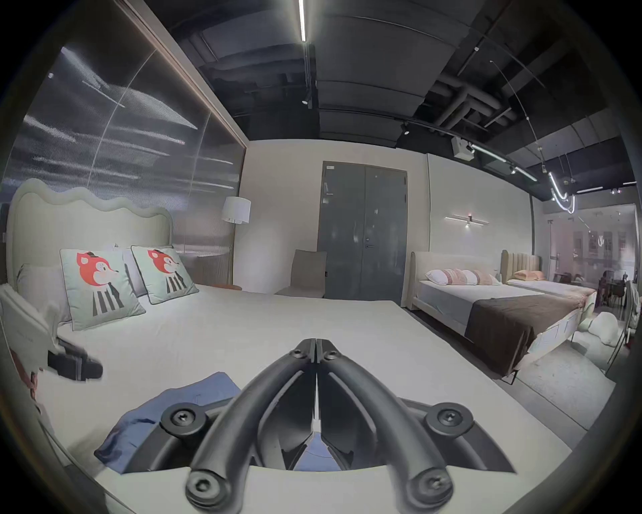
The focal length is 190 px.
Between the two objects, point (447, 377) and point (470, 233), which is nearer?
point (447, 377)

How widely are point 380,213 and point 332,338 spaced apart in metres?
2.58

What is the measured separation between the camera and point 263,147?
2871 millimetres

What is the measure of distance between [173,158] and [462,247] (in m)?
4.40

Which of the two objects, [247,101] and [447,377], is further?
[247,101]

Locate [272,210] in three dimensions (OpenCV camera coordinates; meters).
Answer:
(-0.766, -0.744, 2.887)

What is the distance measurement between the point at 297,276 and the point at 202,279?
4.068ft

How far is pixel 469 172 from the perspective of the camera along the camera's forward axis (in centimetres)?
282.4

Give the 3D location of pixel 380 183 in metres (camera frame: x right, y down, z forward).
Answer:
(0.972, -1.229, 2.889)

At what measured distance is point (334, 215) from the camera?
9.551 ft

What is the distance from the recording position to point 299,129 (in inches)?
112.33

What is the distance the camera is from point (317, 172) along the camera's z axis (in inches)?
113.44

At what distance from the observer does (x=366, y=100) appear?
5.944 ft

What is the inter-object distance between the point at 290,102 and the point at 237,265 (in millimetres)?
3206

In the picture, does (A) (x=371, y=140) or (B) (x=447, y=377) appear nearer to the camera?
(B) (x=447, y=377)

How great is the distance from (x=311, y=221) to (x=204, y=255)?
1.64 meters

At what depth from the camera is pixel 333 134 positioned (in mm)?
2713

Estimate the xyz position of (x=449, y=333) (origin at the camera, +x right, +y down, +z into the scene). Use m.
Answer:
(1.476, 0.868, 1.757)

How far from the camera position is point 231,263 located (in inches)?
112.79

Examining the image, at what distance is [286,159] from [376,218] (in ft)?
5.79

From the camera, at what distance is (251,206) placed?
2.88m
